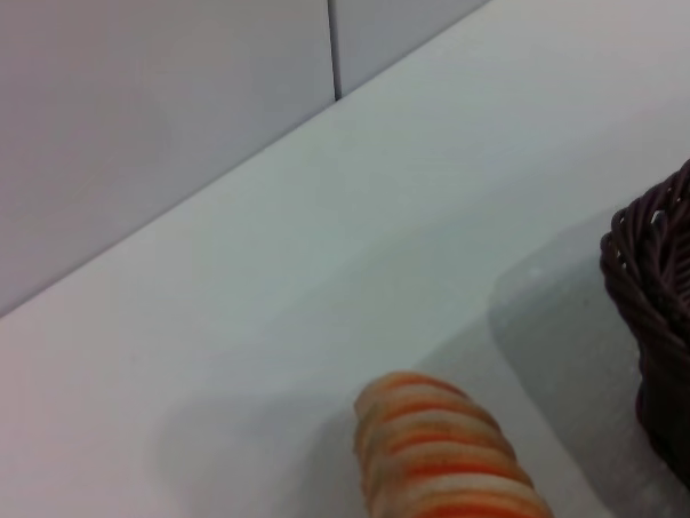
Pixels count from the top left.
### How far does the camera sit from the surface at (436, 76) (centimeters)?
Roughly 41.0 cm from the viewpoint.

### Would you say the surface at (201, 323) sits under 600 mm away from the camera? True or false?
True

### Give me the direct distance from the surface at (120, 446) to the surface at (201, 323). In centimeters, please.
Roughly 6.6 cm.

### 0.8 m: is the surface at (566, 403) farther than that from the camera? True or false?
False

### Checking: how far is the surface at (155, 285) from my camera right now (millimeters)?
That's 349 mm.

